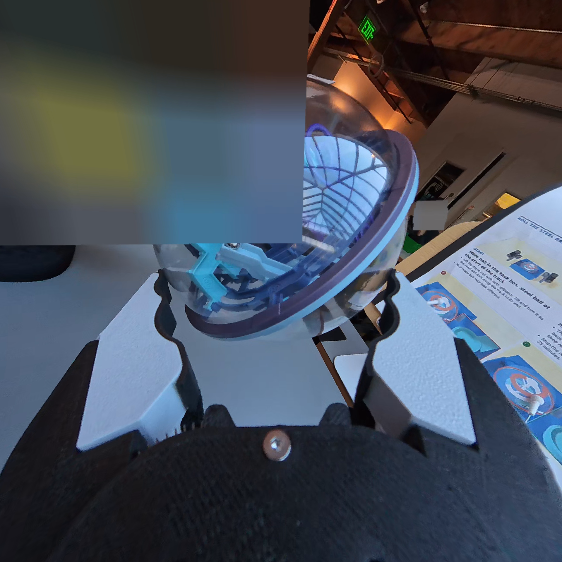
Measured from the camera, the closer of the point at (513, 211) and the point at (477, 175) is the point at (513, 211).
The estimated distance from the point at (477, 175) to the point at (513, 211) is 187.3 inches.
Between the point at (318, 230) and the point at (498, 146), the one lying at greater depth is the point at (498, 146).
